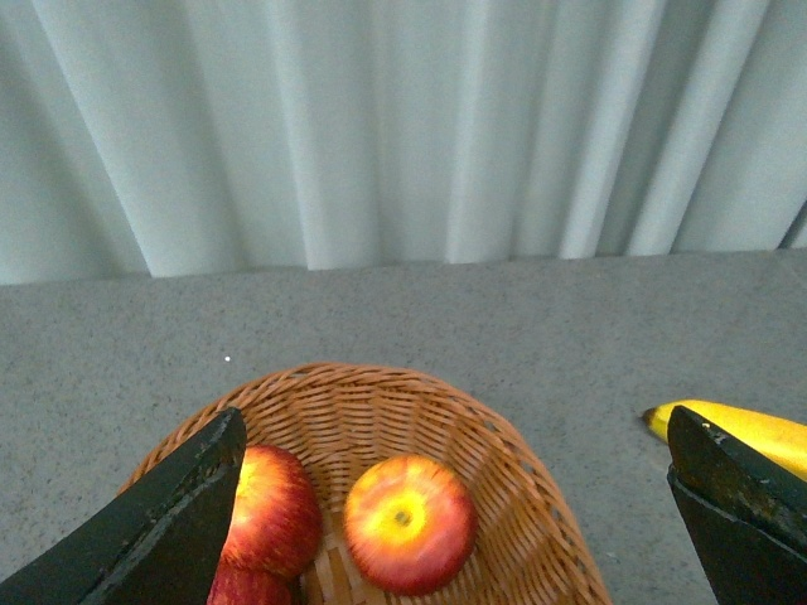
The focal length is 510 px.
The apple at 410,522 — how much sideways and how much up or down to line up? Move 0.5 cm left and 14.0 cm down.
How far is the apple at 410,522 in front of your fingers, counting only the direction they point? Roughly 8.1 cm.
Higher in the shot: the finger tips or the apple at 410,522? The finger tips are higher in the shot.
